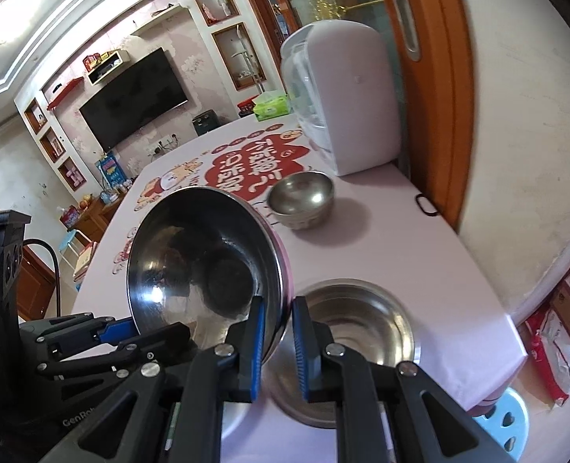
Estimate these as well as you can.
[request] Of the surface at (277, 210) and the surface at (340, 270), is the latter farther from the camera? True or false?
[reply] false
[request] Of the surface at (263, 54) and the surface at (328, 113), is the latter farther from the camera? True or false?
[reply] false
[request] Of the surface at (307, 239) and the surface at (210, 195), is the latter farther from the camera? True or false?
[reply] false
[request] Let me know whether the surface at (326, 109) is farther from the camera than 500 millimeters. True or false?
[reply] false
[request] what is distance between the surface at (326, 109) and the surface at (307, 239)
Measure in mm. Use a full sentence.
[reply] As the crow flies, the surface at (326, 109) to the surface at (307, 239) is 207 millimeters.
[request] Roughly how far is the surface at (210, 195) from the surface at (263, 54) in the actual scene (mm)? Use a full sentence.
[reply] The surface at (210, 195) and the surface at (263, 54) sit about 2099 millimeters from each other.
[request] how far apart the surface at (328, 113) and the surface at (340, 270)
Measure in mm. Use a full sentence.
[reply] The straight-line distance between the surface at (328, 113) and the surface at (340, 270) is 238 millimeters.
